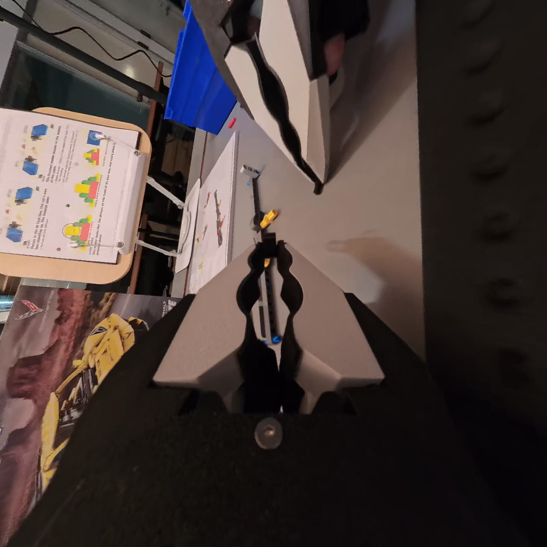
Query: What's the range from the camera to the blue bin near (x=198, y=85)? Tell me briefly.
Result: It's roughly 37.7 centimetres from the lens.
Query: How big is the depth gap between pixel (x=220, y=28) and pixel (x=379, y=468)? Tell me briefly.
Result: by 10.0 centimetres
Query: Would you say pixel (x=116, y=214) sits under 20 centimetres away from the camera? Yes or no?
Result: no
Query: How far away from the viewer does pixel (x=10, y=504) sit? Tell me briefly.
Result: Depth: 30.1 centimetres.
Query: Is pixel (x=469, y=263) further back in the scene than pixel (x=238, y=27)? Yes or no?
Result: no
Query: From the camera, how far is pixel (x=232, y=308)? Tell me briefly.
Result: Estimated at 8.8 centimetres.
